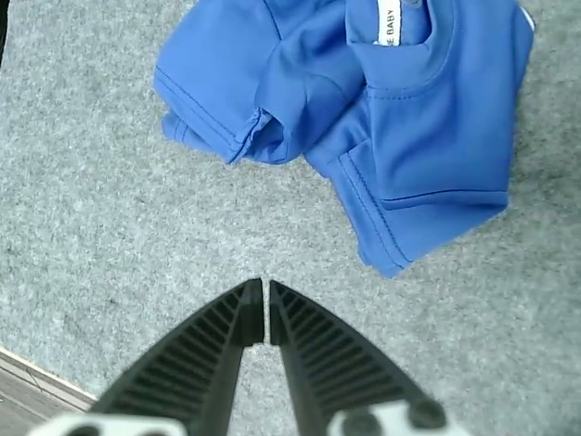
Operator: Estimate how far from the lens the spot at pixel x=192, y=122 is.
Robot: 0.280 m
Operator: Is the spot at pixel x=451, y=250 more in the foreground than the spot at pixel x=196, y=306? Write 1 for yes and 0 for no.
Robot: 1
Operator: What's the camera's distance to the spot at pixel x=546, y=235?
Robot: 0.235 m
Operator: What's the camera's distance to the spot at pixel x=89, y=18?
Robot: 0.321 m
Operator: In three-dimensional space, how far apart are the spot at pixel x=546, y=235 and the spot at pixel x=264, y=34?
Robot: 0.200 m
Operator: What's the camera's distance to the spot at pixel x=264, y=34?
Robot: 0.255 m
